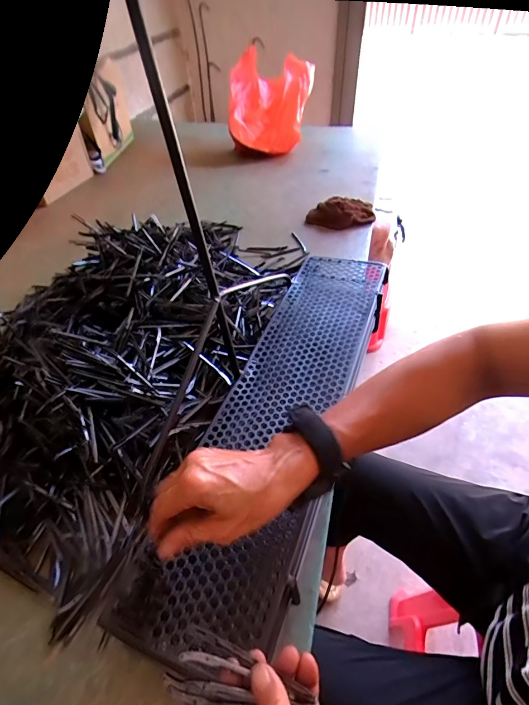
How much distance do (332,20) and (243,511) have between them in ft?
5.638

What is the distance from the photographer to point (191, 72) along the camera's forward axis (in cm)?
167.6

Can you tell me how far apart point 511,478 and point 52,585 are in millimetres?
1088

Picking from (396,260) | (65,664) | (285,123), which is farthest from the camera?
(396,260)

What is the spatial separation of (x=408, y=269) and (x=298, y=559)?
3.313ft

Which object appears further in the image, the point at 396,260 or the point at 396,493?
the point at 396,260

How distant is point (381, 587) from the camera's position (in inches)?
35.37

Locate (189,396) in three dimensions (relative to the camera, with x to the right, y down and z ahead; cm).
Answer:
(-10.8, 6.3, 54.9)

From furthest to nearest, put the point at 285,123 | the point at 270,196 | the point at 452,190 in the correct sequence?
the point at 285,123 → the point at 270,196 → the point at 452,190

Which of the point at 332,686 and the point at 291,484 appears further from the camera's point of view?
the point at 332,686

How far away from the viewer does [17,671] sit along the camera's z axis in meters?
0.382

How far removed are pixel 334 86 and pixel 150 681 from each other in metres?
1.765

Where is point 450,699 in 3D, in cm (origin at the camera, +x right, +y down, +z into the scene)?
(18.5, 34.7, 38.2)

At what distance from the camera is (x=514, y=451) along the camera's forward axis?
3.600 ft

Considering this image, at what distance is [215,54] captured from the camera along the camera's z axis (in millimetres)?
1426

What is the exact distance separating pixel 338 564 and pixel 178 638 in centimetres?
66.0

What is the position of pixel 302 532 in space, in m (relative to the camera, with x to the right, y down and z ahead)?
(0.035, 0.167, 0.354)

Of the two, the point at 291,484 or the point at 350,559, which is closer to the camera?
the point at 291,484

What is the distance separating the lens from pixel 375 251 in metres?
1.082

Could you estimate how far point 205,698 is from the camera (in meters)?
0.252

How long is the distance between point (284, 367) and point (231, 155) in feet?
2.920

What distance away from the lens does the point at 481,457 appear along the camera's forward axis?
1.082 m

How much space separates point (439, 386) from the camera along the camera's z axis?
31.4 cm
